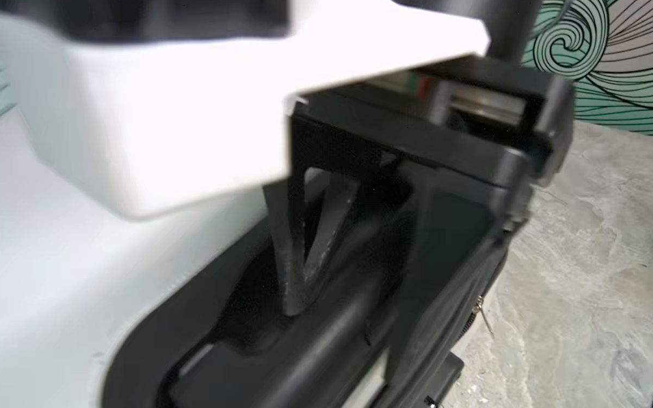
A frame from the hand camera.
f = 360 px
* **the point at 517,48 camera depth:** 10.0 centimetres.
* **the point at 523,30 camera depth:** 9.9 centimetres.
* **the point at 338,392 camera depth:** 12.0 centimetres.
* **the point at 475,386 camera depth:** 29.4 centimetres.
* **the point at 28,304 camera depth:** 15.7 centimetres.
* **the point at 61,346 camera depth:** 14.2 centimetres.
